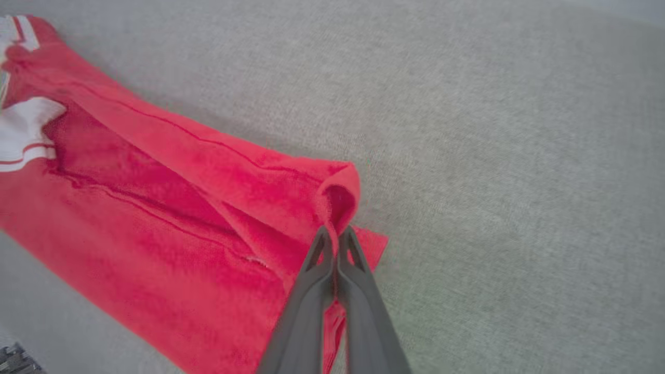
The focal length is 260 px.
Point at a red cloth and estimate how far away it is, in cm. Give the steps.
Pixel: (169, 214)
Endpoints: (99, 306), (186, 118)
Size in pixels = sqrt((186 - 99)^2 + (306 - 118)^2) = 207 px
Physical size: about 14.7 cm
Distance from the camera = focal length * physical size / size in pixels = 260 * 14.7 / 207 = 18.5 cm
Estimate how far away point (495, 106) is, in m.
0.18
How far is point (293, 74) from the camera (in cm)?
19.8
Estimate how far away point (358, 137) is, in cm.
17.7
